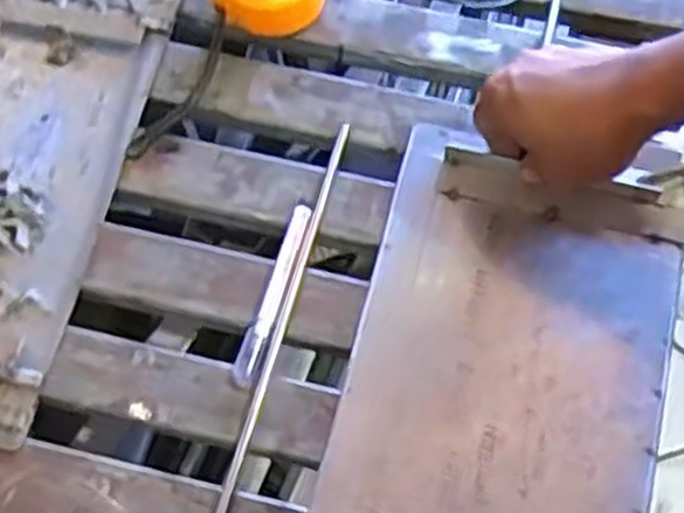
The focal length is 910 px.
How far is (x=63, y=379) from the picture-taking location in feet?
1.957

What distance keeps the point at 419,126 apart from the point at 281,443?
0.799ft

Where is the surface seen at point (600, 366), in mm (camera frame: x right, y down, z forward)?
(167, 71, 579)

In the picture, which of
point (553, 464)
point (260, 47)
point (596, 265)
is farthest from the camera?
point (260, 47)

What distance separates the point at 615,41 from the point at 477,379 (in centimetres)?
30.3

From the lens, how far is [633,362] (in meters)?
0.579

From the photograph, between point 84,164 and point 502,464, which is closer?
point 502,464

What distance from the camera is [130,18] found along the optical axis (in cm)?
68.7

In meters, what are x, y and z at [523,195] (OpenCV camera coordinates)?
(0.123, -0.041, 0.612)

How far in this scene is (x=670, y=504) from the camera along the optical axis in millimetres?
1392

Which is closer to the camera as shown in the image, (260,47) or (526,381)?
(526,381)

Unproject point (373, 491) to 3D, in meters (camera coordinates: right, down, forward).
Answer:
(0.020, 0.145, 0.561)

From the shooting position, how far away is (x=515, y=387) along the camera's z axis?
22.49 inches

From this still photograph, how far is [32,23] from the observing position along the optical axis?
690mm

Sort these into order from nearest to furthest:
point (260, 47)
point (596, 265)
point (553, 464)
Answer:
point (553, 464) → point (596, 265) → point (260, 47)

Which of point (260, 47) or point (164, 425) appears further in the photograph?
point (260, 47)

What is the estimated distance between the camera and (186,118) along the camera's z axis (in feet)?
2.229

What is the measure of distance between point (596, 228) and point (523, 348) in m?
0.102

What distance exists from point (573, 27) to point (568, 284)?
0.730 feet

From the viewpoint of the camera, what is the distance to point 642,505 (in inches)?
21.28

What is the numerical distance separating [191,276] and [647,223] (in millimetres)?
312

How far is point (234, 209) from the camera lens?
641mm
